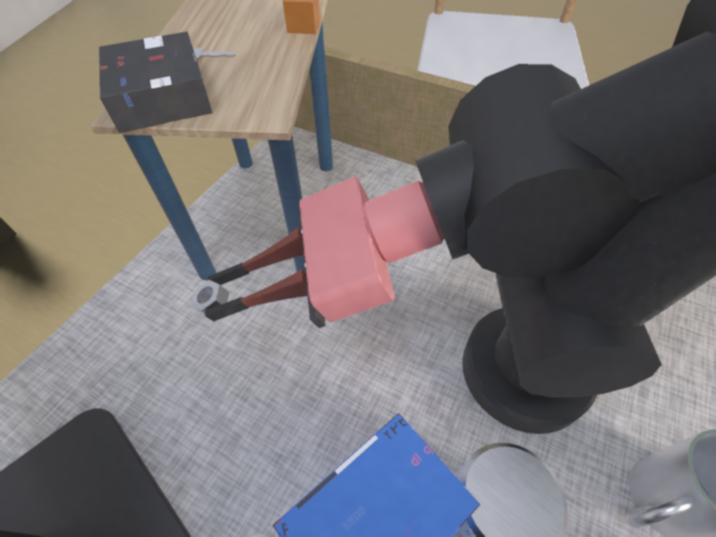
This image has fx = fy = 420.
Give me the depth of the block at 302,16. Use m.
Answer:
~0.414 meters.
Give me the depth of the surface at 484,226. Use m.
Answer:
~0.259 meters.
Give me the depth of the mug at 679,484. Use m.
Answer:
~0.327 meters.
Give me the depth of the nut at 206,294. Use m.
Answer:
~0.356 meters.
Give me the depth of the box at 151,81. Use m.
Answer:
~0.317 meters.
Give me the depth of the surface at 129,396. Use m.
Answer:
~0.447 meters.
Range to the surface at 85,518, in m?
Answer:
~0.372 meters.
Check whether the distance from the camera to the surface at 669,72 is below 0.5 meters.
Answer:
Yes.
